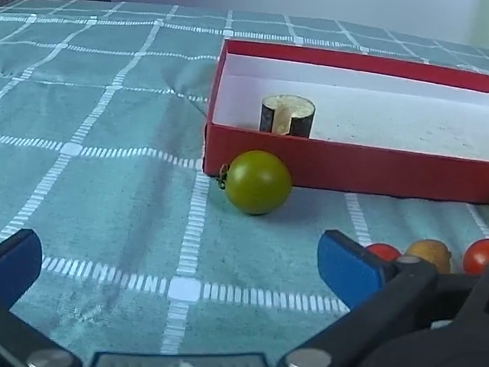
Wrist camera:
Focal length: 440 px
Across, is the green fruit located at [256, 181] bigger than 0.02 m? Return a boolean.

True

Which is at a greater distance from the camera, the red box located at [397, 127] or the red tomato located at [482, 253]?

red box

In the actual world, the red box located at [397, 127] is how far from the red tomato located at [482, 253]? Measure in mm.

174

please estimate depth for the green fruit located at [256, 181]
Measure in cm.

22.2

